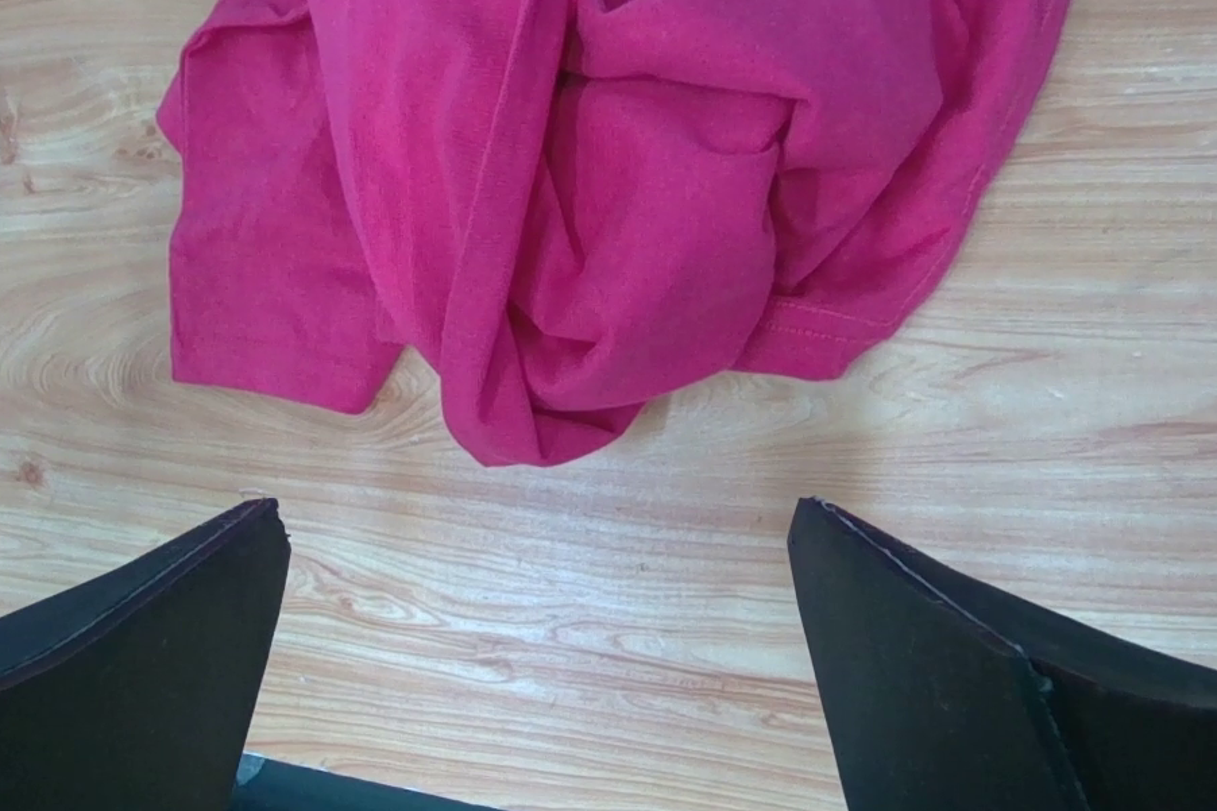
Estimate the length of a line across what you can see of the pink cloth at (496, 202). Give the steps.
Physical span ≈ 31.0 cm
Edge pixels: (184, 202), (976, 202)
Span in pixels = 976 − 184 = 792 px
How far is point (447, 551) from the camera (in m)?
0.353
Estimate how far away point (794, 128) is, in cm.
24.4
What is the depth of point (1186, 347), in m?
0.269
